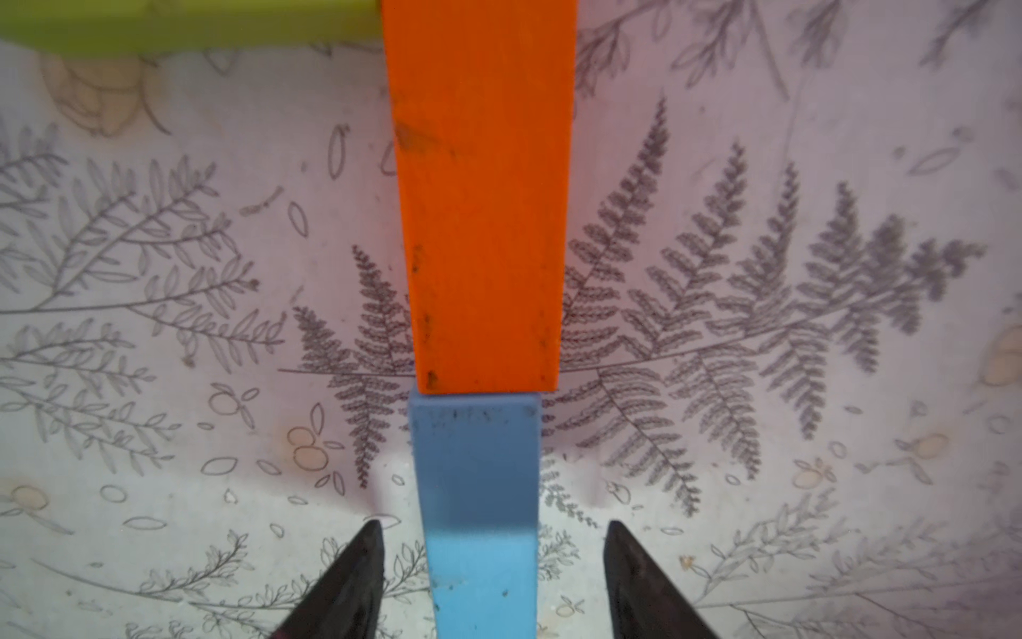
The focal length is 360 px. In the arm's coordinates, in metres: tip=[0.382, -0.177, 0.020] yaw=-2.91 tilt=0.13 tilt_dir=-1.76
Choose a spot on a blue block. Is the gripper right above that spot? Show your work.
Blue block: at (478, 486)
Going straight down, the gripper lands at: (497, 533)
Gap right in the image ≈ -0.005 m
Gap up in the image ≈ 0.024 m
Image right, in the arm's axes = (cos(yaw), sin(yaw)) = (cos(-2.91), sin(-2.91)) = (-0.973, -0.230)
Image up, in the arm's axes = (-sin(yaw), cos(yaw)) = (0.230, -0.973)
Move = gap right × image right + gap up × image up = -0.005 × (-0.973, -0.230) + 0.024 × (0.230, -0.973) = (0.010, -0.022) m
Goal = tip + move = (0.382, -0.177) + (0.010, -0.022) = (0.392, -0.199) m
Length of the move = √(0.010² + (-0.022)²) = 0.024 m
Lined up (within 0.02 m)? 0.024 ≥ 0.02, so no
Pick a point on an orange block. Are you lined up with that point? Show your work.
Orange block: at (480, 193)
Going straight down, the gripper lands at: (497, 533)
Gap right in the image ≈ -0.003 m
Gap up in the image ≈ 0.080 m
Image right, in the arm's axes = (cos(yaw), sin(yaw)) = (cos(-2.91), sin(-2.91)) = (-0.973, -0.230)
Image up, in the arm's axes = (-sin(yaw), cos(yaw)) = (0.230, -0.973)
Move = gap right × image right + gap up × image up = -0.003 × (-0.973, -0.230) + 0.080 × (0.230, -0.973) = (0.021, -0.077) m
Goal = tip + move = (0.382, -0.177) + (0.021, -0.077) = (0.403, -0.254) m
Length of the move = √(0.021² + (-0.077)²) = 0.080 m
Lined up (within 0.02 m)? 0.080 ≥ 0.02, so no
